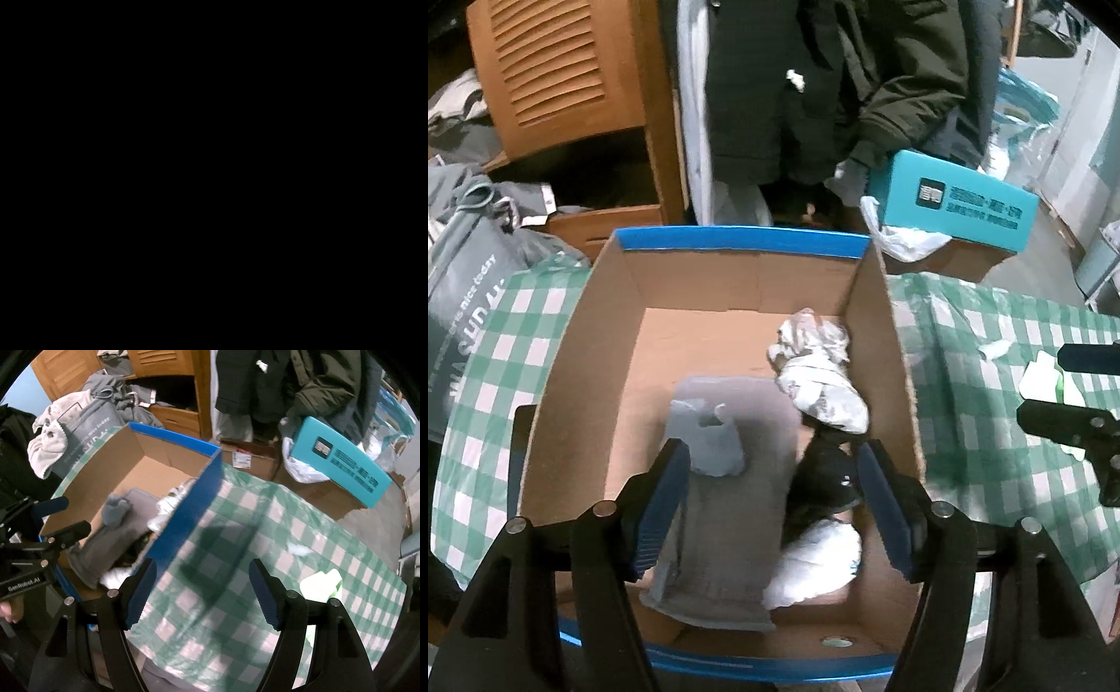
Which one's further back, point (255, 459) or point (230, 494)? point (255, 459)
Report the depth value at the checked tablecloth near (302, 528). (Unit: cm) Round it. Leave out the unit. 26
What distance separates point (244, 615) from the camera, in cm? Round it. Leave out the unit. 22
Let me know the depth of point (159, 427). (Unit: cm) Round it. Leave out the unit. 80
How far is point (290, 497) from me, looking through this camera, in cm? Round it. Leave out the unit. 27
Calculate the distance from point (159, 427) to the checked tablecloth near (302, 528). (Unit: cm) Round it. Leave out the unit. 88
